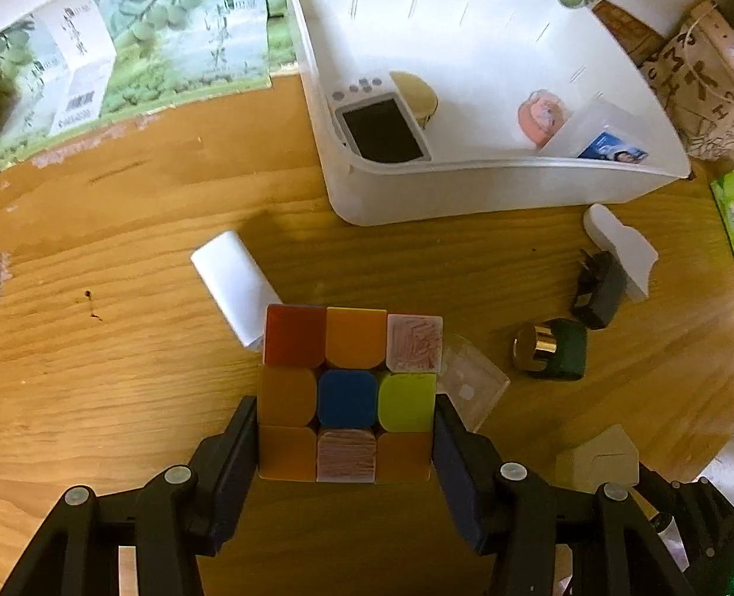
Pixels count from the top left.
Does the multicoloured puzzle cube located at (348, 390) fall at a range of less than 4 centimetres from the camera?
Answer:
no
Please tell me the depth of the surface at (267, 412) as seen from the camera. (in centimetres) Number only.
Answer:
9.5
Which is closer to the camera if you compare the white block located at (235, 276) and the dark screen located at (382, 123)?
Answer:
white block
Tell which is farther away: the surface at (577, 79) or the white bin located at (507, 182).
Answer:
surface at (577, 79)
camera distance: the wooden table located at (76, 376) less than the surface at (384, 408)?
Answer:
no
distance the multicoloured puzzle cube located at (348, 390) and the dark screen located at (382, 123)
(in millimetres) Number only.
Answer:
179
